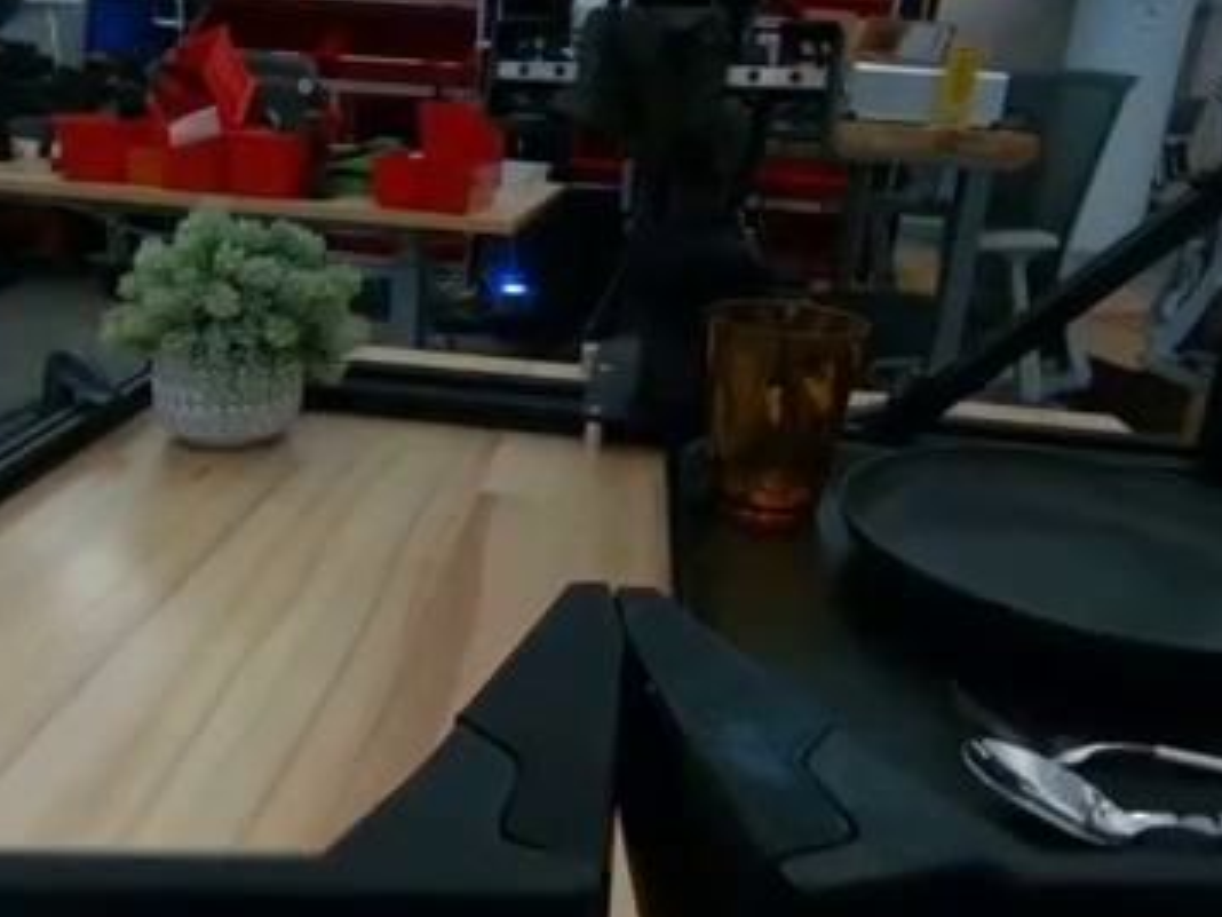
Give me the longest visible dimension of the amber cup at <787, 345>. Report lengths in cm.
around 13.1 cm
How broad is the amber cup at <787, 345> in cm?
7.4 cm
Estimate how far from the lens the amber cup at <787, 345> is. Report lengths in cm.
Roughly 60.8 cm from the viewpoint.
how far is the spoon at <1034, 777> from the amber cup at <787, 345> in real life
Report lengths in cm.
My estimate is 26.8 cm.
